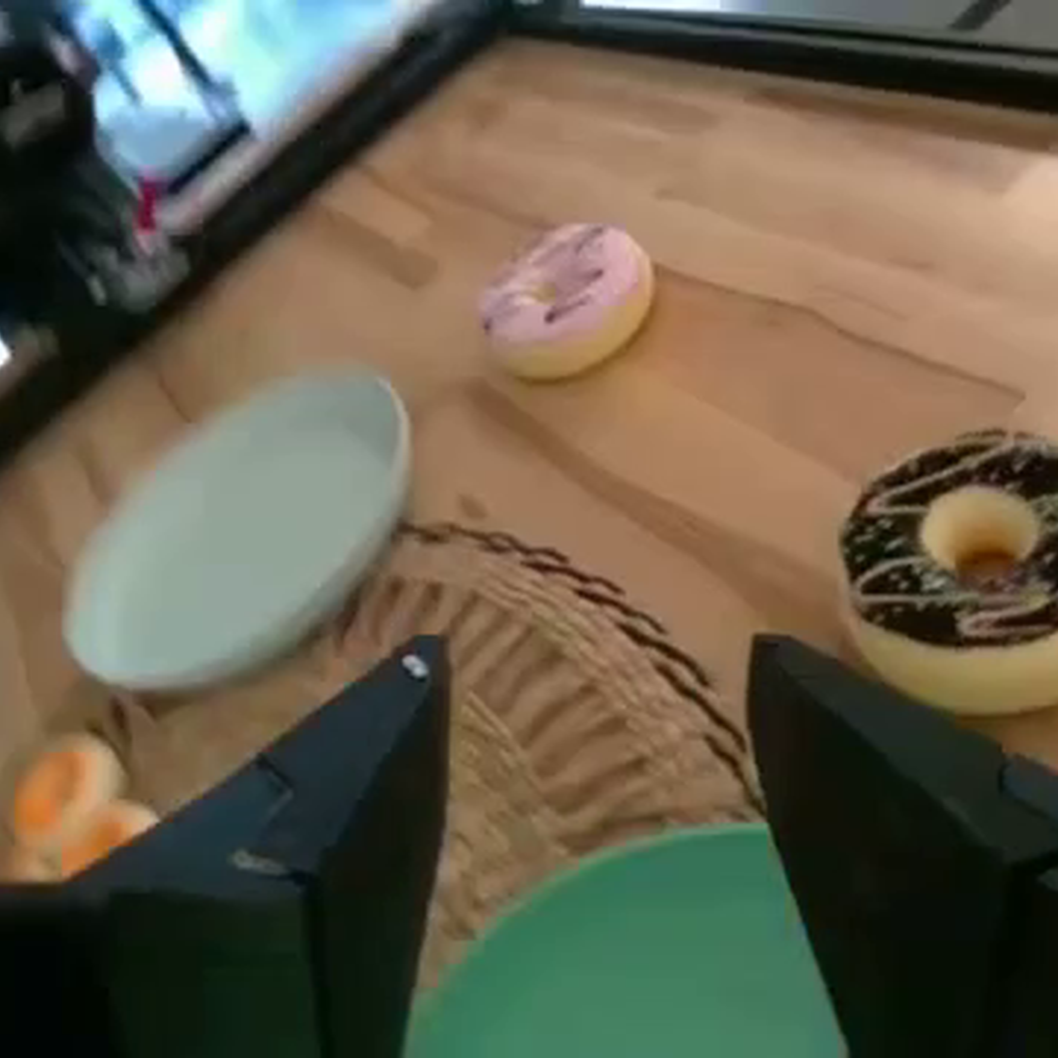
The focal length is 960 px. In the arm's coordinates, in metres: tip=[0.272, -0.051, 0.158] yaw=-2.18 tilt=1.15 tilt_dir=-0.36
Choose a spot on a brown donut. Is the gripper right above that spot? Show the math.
Brown donut: pixel (997, 568)
Where the gripper would land: (925, 1030)
Gap right in the image ≈ 0.051 m
Gap up in the image ≈ 0.102 m
Image right, in the arm's axes = (cos(yaw), sin(yaw)) = (cos(-2.18), sin(-2.18)) = (-0.572, -0.820)
Image up, in the arm's axes = (-sin(yaw), cos(yaw)) = (0.820, -0.572)
Move = gap right · image right + gap up · image up = 0.051 · (-0.572, -0.820) + 0.102 · (0.820, -0.572) = (0.054, -0.100) m
New position = tip + move = (0.272, -0.051) + (0.054, -0.100) = (0.326, -0.151) m
Distance to move = √(0.054² + (-0.100)²) = 0.114 m
Lined up (within 0.02 m)? 0.114 ≥ 0.02, so no
